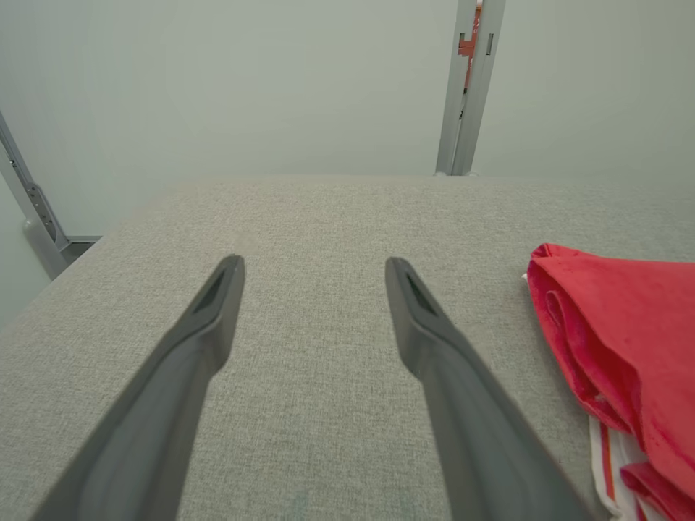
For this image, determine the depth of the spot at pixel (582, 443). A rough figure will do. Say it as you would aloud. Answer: one hundred ninety millimetres
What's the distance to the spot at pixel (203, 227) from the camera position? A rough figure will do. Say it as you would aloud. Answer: three hundred fifty-four millimetres
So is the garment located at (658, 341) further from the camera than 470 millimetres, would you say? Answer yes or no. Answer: no
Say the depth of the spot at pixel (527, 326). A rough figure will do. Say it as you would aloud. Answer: two hundred forty-five millimetres
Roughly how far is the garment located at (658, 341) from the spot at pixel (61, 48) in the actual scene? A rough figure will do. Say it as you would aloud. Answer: nine hundred sixty-seven millimetres
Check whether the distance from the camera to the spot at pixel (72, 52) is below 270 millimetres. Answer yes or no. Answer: no
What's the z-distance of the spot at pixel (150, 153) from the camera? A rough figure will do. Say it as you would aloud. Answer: seven hundred fifty-two millimetres
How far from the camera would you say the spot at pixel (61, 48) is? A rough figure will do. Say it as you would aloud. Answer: six hundred fifteen millimetres
